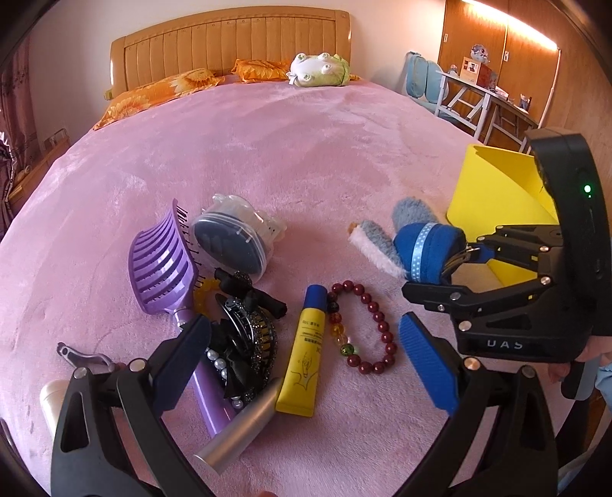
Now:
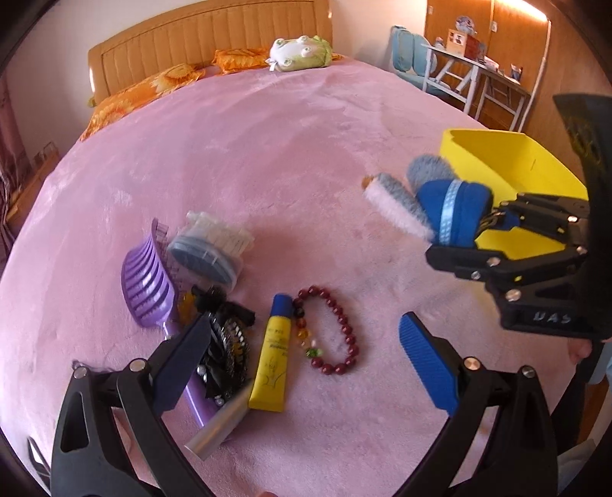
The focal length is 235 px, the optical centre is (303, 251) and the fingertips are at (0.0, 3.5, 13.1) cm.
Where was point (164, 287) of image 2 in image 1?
[181, 268]
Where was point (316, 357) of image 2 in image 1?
[352, 354]
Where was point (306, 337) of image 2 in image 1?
[341, 333]
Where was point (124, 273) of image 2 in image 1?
[132, 253]
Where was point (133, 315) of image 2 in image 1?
[138, 298]
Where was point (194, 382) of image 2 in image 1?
[208, 380]
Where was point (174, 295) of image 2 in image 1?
[193, 278]
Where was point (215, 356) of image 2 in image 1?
[239, 348]
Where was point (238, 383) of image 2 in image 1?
[261, 382]
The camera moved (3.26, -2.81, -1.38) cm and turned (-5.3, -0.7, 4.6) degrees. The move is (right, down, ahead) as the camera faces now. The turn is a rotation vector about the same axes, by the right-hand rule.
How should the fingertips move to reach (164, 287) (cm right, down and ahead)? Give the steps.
In image 1: (181, 268)
Lens distortion: too large to triangulate
Depth ≈ 18.7 cm
Right of the camera ≈ -12.8 cm
Down from the camera ≈ 3.4 cm
From the fingertips = (right, down, depth) - fingertips = (-12.8, 3.4, 18.7) - (0.0, 3.5, 13.1) = (-12.8, -0.1, 5.6) cm
Between the fingers? no
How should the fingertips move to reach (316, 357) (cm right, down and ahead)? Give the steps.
In image 1: (352, 354)
Lens distortion: too large to triangulate
Depth ≈ 17.4 cm
Right of the camera ≈ 1.0 cm
Down from the camera ≈ 8.5 cm
From the fingertips = (right, down, depth) - fingertips = (1.0, 8.5, 17.4) - (0.0, 3.5, 13.1) = (1.0, 5.0, 4.3) cm
Between the fingers? no
